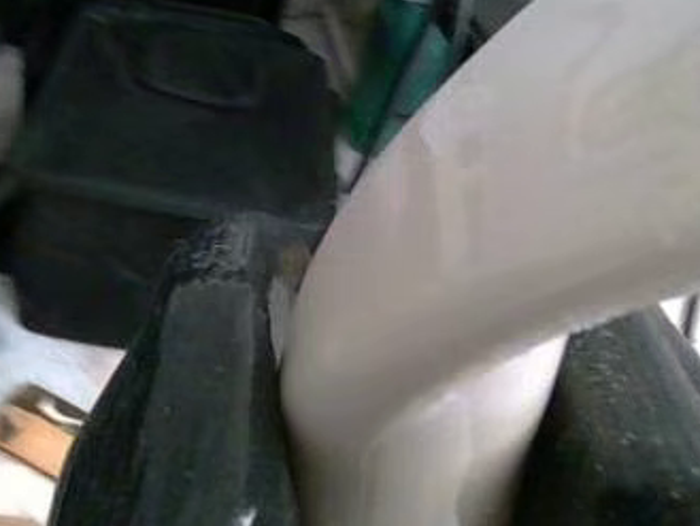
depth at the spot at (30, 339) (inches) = 40.6
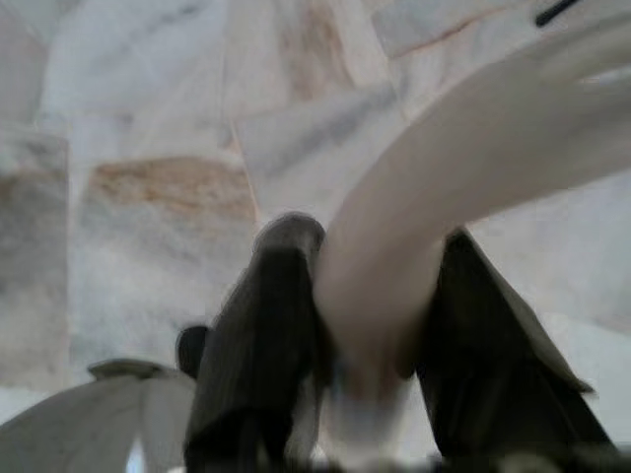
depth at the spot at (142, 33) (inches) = 30.4
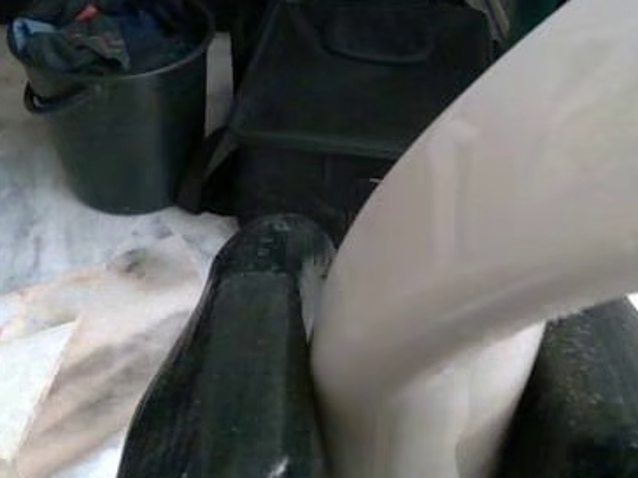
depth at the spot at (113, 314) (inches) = 40.0
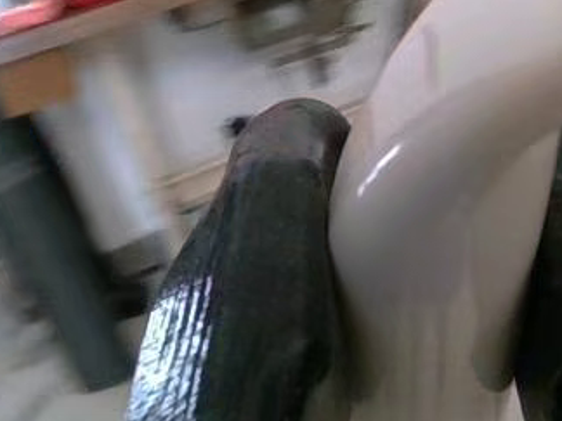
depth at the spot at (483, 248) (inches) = 2.4
